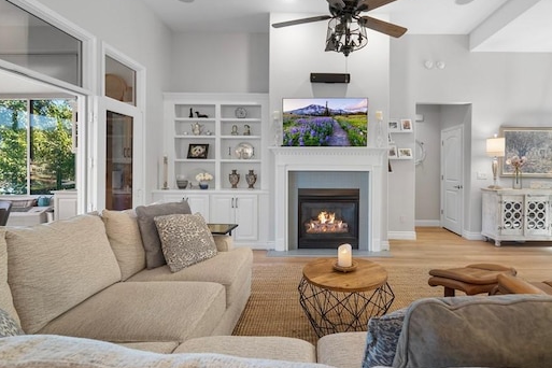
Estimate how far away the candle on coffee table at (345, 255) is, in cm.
214.6
